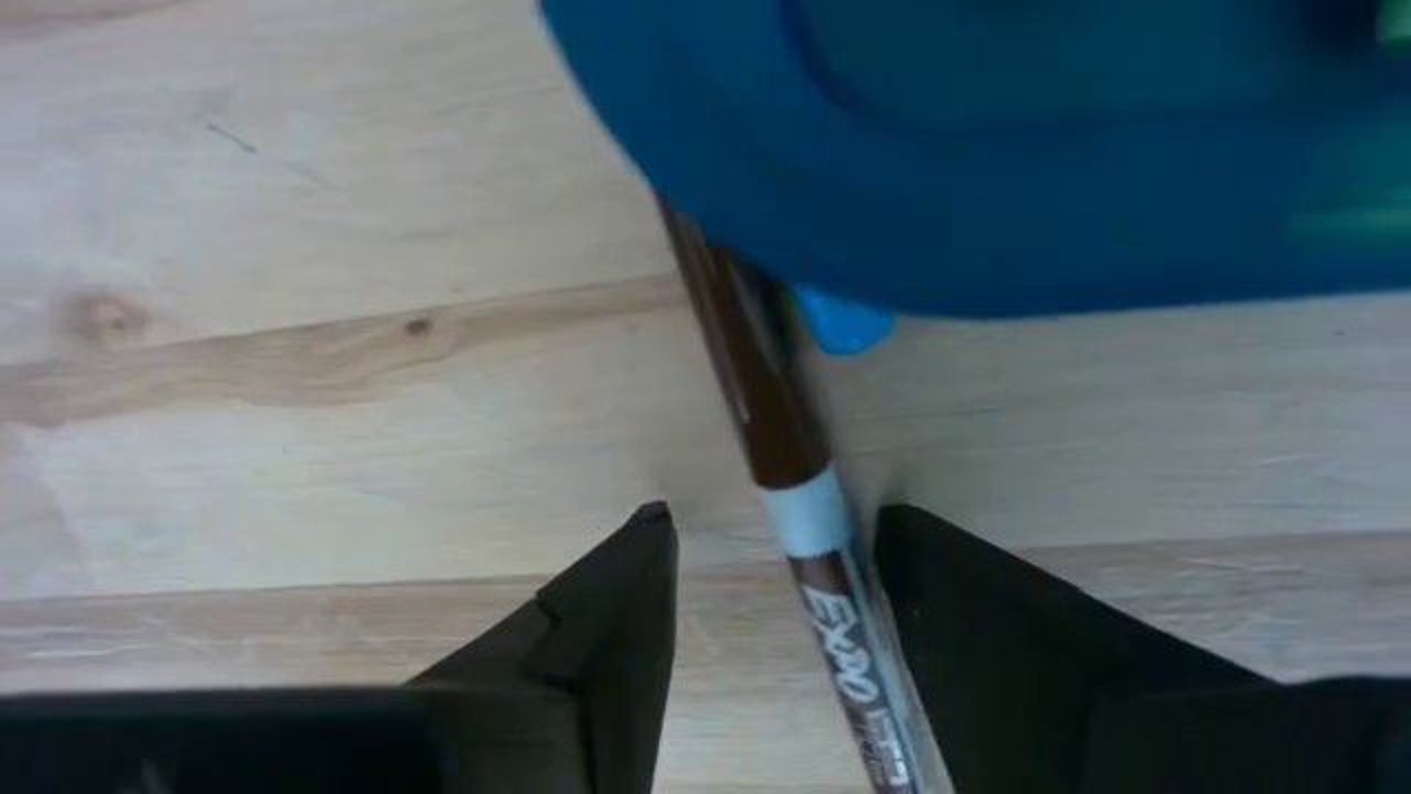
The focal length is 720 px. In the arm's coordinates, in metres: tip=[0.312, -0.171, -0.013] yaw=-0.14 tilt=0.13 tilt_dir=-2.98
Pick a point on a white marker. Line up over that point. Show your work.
White marker: at (827, 629)
Spot straight below the gripper: (777, 528)
Gap right in the picture: about 0.008 m
Gap up in the picture: about -0.012 m
Picture right, in the arm's axes = (cos(yaw), sin(yaw)) = (cos(-0.14), sin(-0.14)) = (0.990, -0.140)
Picture up, in the arm's axes = (-sin(yaw), cos(yaw)) = (0.140, 0.990)
Move = gap right * picture right + gap up * picture up = 0.008 * (0.990, -0.140) + (-0.012) * (0.140, 0.990) = (0.006, -0.013) m
Target = tip + move = (0.312, -0.171) + (0.006, -0.013) = (0.318, -0.184) m
Distance to move = sqrt(0.006^2 + (-0.013)^2) = 0.014 m
Lined up already (within 0.02 m)? 0.014 < 0.02, so yes
